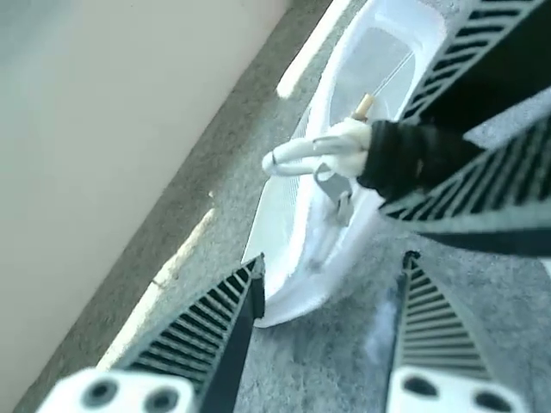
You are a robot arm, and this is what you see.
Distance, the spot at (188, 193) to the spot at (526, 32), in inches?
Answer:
About 16.3 inches
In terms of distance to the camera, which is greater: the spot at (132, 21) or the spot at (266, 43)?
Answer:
The spot at (266, 43)
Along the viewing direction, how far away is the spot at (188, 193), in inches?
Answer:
About 18.1 inches
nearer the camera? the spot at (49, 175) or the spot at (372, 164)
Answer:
The spot at (372, 164)
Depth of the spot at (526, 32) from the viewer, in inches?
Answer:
About 3.1 inches
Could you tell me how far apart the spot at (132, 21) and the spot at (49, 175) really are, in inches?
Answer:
About 7.7 inches
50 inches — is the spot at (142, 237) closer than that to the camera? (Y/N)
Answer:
Y
